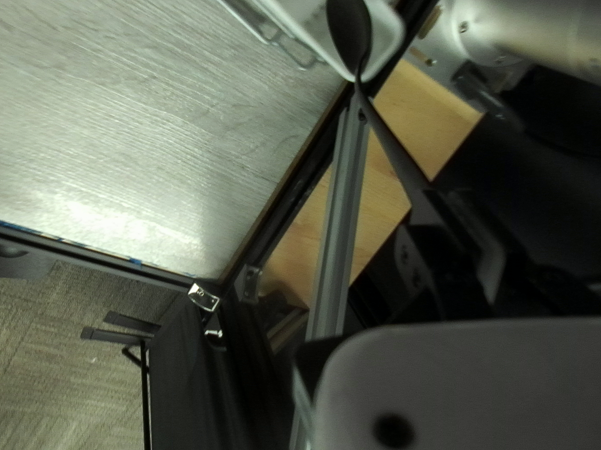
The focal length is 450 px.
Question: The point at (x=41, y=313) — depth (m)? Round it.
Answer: It's 1.47 m away.

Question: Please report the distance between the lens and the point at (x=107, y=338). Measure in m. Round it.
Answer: 1.61 m or so.

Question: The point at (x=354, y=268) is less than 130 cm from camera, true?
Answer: yep

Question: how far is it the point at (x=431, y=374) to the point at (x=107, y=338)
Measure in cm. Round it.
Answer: The distance is about 175 cm.

